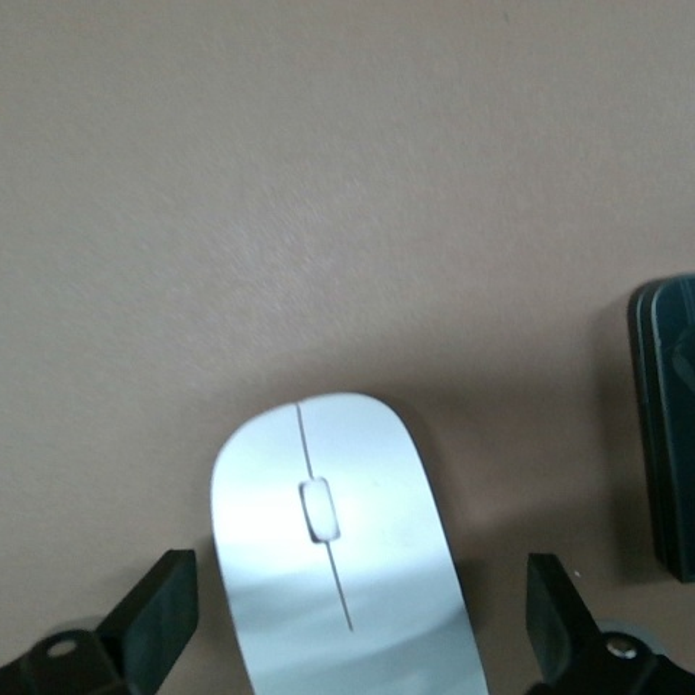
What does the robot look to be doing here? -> It looks to be lining up its gripper to pick up the white mouse.
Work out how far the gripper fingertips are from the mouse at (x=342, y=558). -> About 1.3 inches from the mouse at (x=342, y=558).
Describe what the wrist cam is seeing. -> A white computer mouse lies on a plain beige surface between two black gripper fingers, with a dark rounded-corner object partly visible at the right edge.
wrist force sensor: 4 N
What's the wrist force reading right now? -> The wrist force sensor reads 4 N.
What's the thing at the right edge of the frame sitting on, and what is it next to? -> The dark, rounded-corner object is on the beige surface, to the right of the white mouse.
